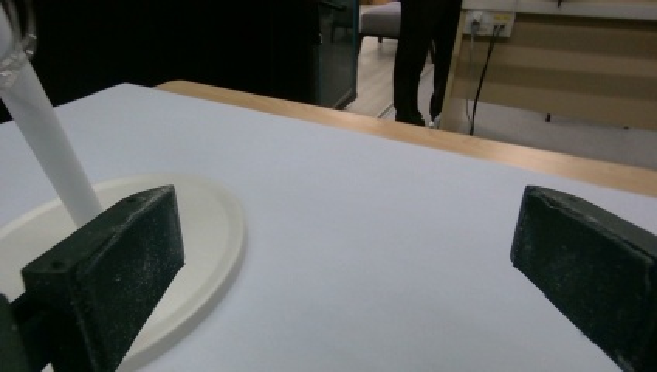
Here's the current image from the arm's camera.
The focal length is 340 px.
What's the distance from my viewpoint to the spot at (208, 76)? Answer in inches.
61.0

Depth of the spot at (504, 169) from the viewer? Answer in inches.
13.9

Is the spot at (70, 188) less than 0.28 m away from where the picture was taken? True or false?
true

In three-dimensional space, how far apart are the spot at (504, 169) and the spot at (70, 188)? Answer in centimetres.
37.7

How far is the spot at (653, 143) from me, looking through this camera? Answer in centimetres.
181.5

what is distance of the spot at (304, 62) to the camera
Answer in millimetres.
1597

